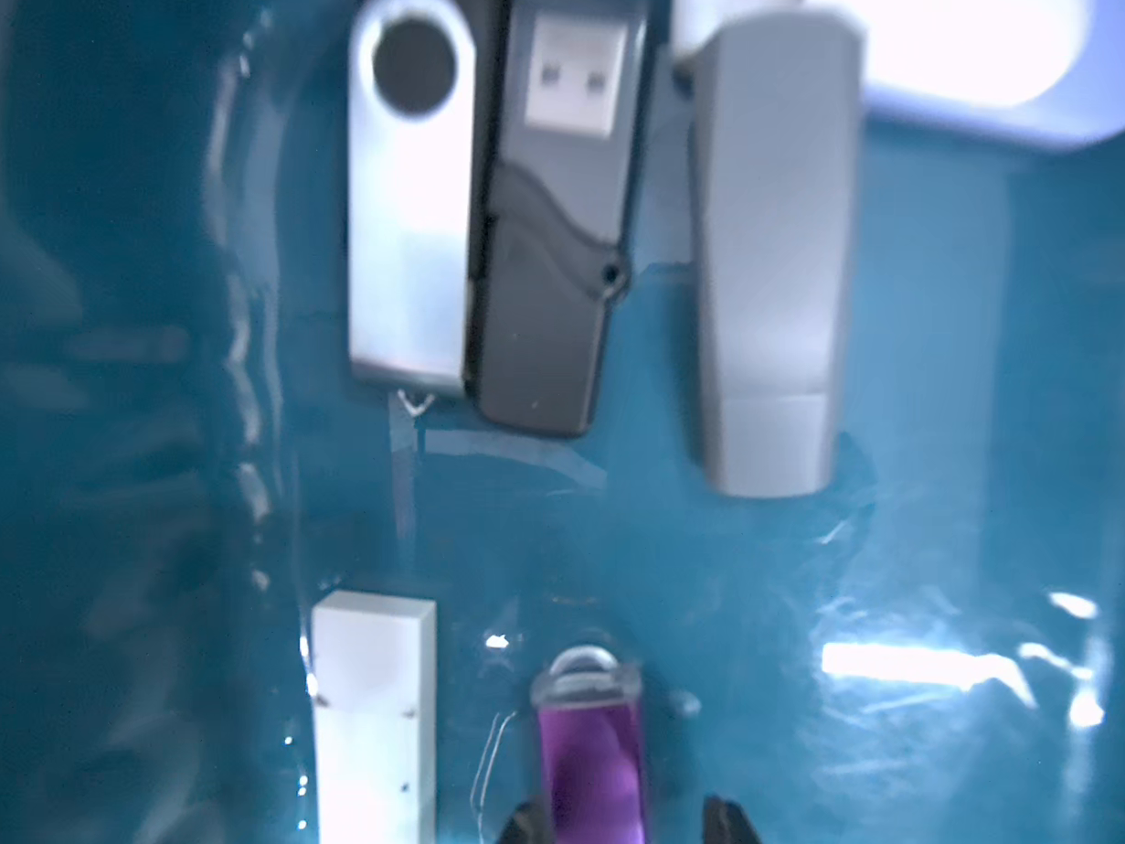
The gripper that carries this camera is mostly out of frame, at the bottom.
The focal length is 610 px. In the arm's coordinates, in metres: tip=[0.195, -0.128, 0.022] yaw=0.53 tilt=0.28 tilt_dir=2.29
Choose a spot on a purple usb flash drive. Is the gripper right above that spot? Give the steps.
Purple usb flash drive: pixel (589, 690)
Going straight down, the gripper lands at: (638, 820)
Offset right in the image ≈ -0.007 m
Offset up in the image ≈ 0.019 m
Image right, in the arm's axes = (cos(yaw), sin(yaw)) = (cos(0.53), sin(0.53)) = (0.863, 0.506)
Image up, in the arm's axes = (-sin(yaw), cos(yaw)) = (-0.506, 0.863)
Move = offset right × image right + offset up × image up = -0.007 × (0.863, 0.506) + 0.019 × (-0.506, 0.863) = (-0.016, 0.013) m
Target = tip + move = (0.195, -0.128) + (-0.016, 0.013) = (0.179, -0.115) m
Length of the move = √((-0.016)² + 0.013²) = 0.021 m
Lined up (within 0.02 m)? 0.021 ≥ 0.02, so no
